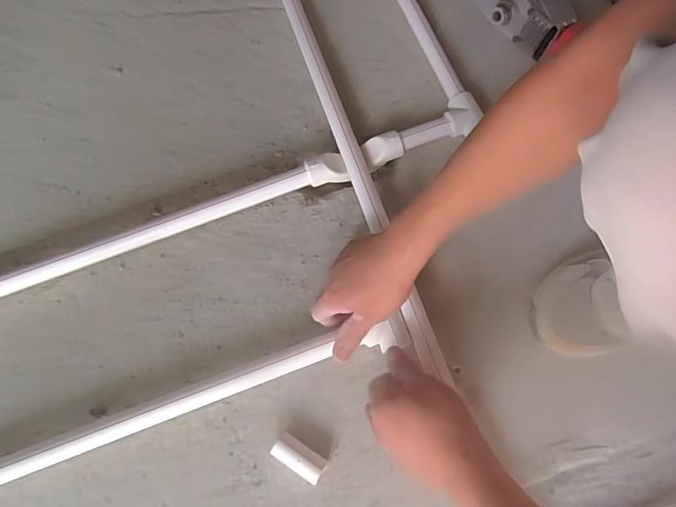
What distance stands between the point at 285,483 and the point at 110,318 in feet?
0.919

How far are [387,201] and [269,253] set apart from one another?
0.539 ft

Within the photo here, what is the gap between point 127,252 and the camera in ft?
2.015

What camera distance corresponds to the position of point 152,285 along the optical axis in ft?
2.016

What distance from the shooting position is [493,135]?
394 millimetres

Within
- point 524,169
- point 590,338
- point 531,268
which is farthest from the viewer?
point 531,268

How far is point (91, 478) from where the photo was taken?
55.5 cm

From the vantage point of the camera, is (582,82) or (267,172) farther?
(267,172)

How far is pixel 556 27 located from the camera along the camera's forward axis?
596 mm

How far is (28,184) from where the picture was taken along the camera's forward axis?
667 mm

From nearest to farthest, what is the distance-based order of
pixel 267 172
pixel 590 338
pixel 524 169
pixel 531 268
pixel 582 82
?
pixel 582 82
pixel 524 169
pixel 590 338
pixel 531 268
pixel 267 172

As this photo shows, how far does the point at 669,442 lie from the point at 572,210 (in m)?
0.285

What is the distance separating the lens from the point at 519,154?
0.393 m

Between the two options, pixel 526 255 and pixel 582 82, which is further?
pixel 526 255

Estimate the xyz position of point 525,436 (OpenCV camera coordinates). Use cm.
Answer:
(20.8, 19.9, 52.3)

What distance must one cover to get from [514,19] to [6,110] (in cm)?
73.2

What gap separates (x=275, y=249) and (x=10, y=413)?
33.1 cm

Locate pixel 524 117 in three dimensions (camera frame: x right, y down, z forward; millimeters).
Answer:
(157, -114, 378)

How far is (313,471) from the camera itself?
0.514 m

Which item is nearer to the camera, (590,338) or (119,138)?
(590,338)

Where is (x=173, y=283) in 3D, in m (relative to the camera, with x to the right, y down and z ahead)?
(-0.197, 0.033, 0.614)

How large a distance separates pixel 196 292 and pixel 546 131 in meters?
0.438

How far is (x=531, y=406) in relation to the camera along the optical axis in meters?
0.532
